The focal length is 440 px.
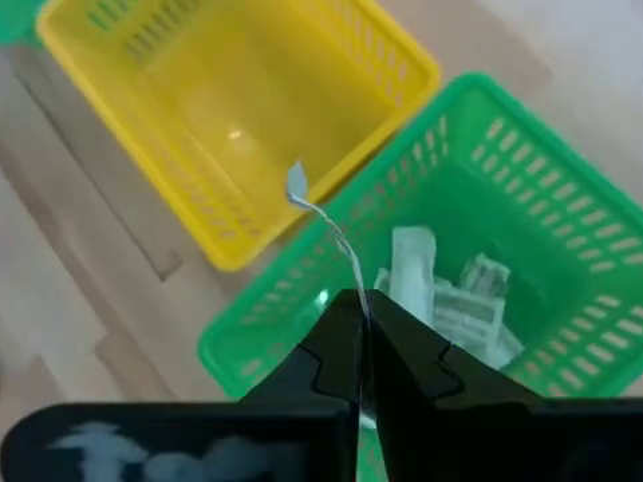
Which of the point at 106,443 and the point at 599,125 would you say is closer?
the point at 106,443

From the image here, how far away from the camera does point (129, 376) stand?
0.24 metres

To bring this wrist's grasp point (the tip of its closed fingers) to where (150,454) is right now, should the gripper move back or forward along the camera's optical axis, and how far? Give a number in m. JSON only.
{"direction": "back", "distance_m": 0.073}

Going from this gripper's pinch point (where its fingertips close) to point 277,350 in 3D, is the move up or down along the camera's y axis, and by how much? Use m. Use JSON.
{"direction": "down", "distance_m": 0.033}

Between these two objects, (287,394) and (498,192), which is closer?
(287,394)

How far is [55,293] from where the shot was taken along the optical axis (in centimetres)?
25.5

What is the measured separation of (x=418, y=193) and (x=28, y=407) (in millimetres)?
251

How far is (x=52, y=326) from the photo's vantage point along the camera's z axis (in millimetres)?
254

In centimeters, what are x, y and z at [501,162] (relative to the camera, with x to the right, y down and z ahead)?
(7.6, -3.3, 18.2)

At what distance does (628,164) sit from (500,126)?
0.254 ft

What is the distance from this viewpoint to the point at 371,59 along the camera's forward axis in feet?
0.63

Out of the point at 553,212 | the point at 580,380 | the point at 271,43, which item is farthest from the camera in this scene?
the point at 271,43

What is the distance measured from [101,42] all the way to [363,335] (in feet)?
0.70

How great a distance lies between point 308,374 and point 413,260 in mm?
144

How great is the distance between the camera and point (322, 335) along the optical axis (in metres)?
0.08

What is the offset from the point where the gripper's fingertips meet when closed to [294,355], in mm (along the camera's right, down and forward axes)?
(-17, 1, -37)

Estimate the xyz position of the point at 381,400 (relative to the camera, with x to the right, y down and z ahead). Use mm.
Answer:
(12, 32, 87)

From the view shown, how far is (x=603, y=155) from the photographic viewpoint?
19.5 cm

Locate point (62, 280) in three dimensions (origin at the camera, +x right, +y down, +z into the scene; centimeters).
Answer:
(-15.0, 2.3, 25.4)

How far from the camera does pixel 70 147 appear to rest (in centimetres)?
25.9

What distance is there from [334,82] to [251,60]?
0.05 meters

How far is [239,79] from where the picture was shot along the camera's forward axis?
0.23m

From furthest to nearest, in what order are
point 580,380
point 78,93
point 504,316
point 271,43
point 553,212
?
point 78,93 → point 271,43 → point 504,316 → point 553,212 → point 580,380

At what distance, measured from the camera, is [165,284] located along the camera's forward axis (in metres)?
0.24

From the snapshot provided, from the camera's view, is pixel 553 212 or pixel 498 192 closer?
pixel 553 212

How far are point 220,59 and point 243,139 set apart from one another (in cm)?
4.7

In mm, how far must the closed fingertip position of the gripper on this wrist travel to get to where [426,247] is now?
99
